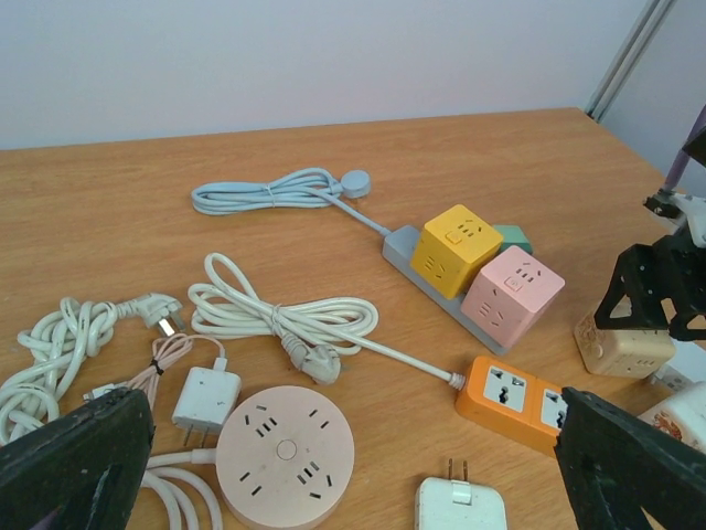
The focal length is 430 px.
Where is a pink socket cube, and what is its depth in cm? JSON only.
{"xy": [513, 289], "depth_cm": 36.9}
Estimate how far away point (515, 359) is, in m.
0.426
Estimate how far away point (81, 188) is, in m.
0.509
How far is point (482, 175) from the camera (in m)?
0.636
